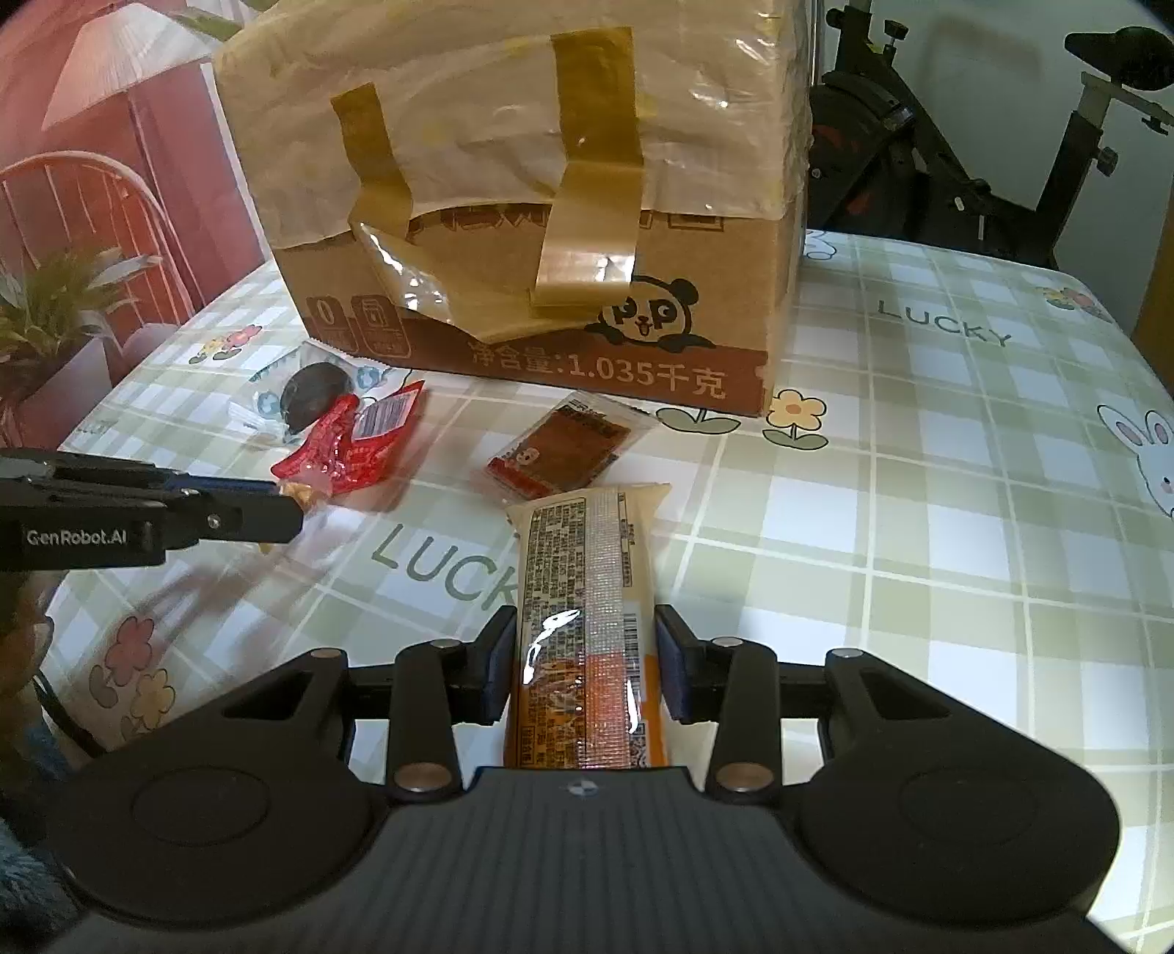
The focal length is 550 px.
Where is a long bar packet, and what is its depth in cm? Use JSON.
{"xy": [585, 704], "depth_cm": 11.1}
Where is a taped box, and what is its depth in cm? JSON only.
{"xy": [564, 194], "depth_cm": 16.3}
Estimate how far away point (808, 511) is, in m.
0.192
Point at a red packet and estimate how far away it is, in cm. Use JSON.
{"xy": [348, 452], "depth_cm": 24.8}
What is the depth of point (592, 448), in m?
0.231
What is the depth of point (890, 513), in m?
0.184
